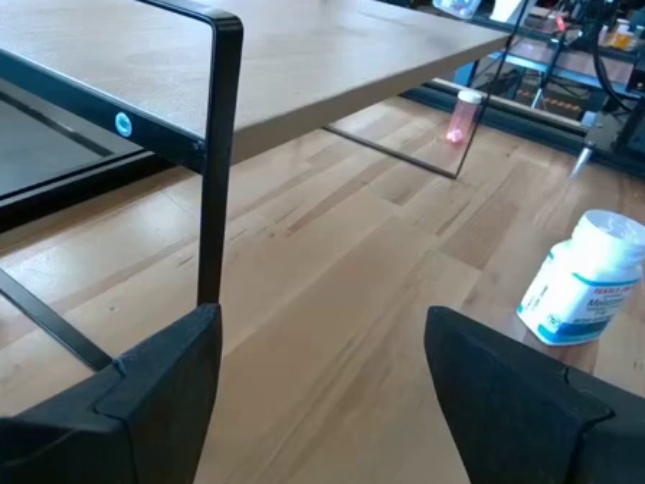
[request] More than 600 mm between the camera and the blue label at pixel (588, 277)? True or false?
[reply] False
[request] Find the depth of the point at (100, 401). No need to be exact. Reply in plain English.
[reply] Somewhere near 60 mm.
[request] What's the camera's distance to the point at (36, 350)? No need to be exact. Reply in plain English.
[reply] Approximately 233 mm.
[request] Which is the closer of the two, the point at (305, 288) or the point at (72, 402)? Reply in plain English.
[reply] The point at (72, 402), it seems.
